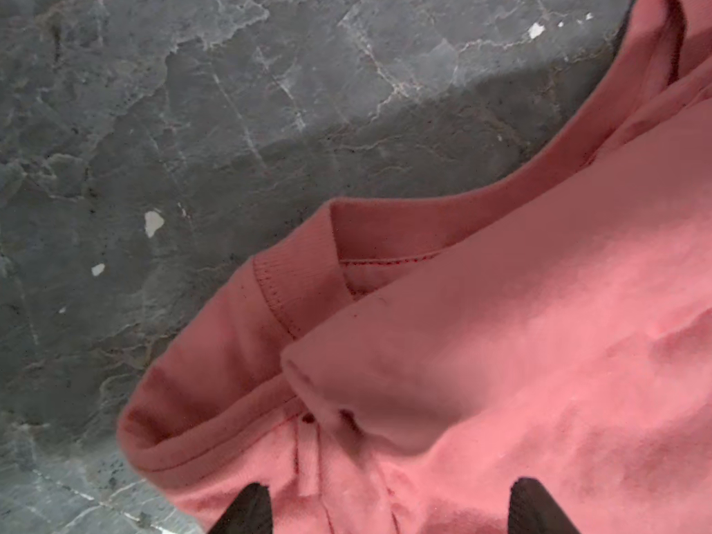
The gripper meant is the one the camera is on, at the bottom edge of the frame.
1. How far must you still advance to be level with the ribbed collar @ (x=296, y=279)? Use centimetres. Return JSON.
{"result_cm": 4.3}
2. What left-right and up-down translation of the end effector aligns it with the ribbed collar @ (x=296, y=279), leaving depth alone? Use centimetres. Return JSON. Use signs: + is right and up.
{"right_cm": -2.3, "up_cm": 2.8}
